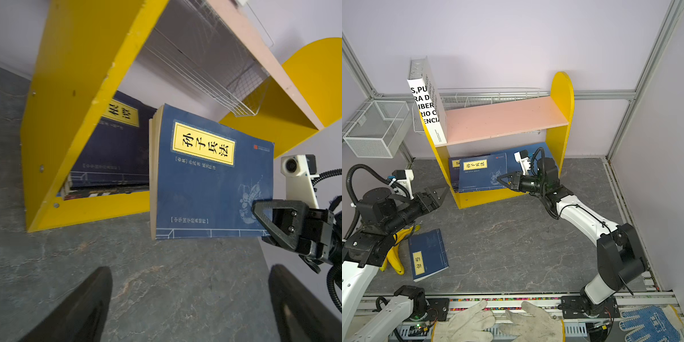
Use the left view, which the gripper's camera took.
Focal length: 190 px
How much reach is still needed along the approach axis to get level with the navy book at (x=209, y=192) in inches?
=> 5.1 inches.
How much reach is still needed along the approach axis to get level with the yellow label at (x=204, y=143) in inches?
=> 6.2 inches.
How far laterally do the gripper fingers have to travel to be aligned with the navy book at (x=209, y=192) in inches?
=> Right by 1.1 inches.
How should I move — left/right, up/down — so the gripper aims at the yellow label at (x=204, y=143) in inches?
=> Right by 0.9 inches / up by 0.3 inches.
